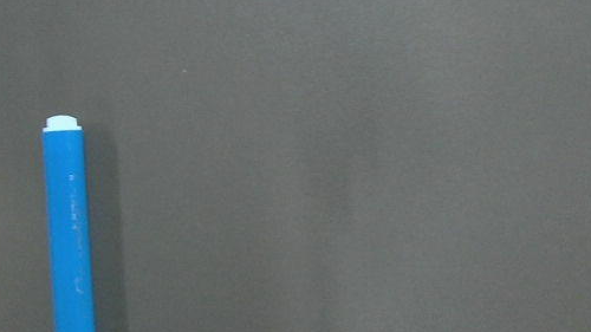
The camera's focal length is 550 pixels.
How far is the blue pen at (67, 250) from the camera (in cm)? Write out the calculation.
Real size ≈ 1.3 cm
Edge pixels: (51, 251), (88, 249)
Size in pixels = √((88 - 51)² + (251 - 249)²) = 37 px
Depth = focal length × real size / size in pixels = 550 × 1.3 / 37 = 19.3 cm
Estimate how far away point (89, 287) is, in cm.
20.2
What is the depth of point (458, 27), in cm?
21.7
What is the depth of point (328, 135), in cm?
21.5
